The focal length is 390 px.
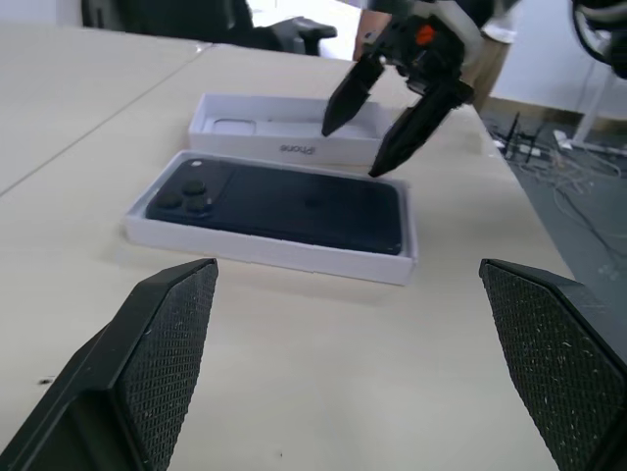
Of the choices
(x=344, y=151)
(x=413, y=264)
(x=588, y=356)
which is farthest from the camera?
(x=344, y=151)

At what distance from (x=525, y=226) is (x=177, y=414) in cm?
29.2

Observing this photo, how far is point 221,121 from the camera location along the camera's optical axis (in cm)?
39.0

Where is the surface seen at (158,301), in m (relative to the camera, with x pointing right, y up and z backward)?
(-0.029, -0.012, -0.071)

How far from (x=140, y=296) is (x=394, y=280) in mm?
173

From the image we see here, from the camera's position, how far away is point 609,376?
0.059 meters

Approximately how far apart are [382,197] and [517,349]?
195 millimetres

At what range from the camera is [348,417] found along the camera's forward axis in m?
0.159

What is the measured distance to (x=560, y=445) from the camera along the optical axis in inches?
2.74

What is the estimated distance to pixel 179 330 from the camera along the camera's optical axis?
0.077 meters

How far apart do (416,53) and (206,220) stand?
174 millimetres

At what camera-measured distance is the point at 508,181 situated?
349 mm

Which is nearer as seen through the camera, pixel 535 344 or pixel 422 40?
pixel 535 344

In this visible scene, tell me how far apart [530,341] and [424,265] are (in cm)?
16.6

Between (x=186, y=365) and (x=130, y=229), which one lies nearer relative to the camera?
(x=186, y=365)

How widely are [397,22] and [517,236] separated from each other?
17.5 centimetres

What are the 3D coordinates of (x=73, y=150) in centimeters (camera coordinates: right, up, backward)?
(-20.1, 7.1, -31.7)

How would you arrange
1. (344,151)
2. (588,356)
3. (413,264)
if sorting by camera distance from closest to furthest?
1. (588,356)
2. (413,264)
3. (344,151)

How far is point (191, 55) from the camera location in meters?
0.577

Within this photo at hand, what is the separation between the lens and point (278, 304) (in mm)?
207

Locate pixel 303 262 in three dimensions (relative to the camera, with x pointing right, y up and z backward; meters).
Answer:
(-0.007, -0.016, -0.227)

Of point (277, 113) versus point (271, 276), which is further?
point (277, 113)

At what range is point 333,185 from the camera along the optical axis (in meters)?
0.278
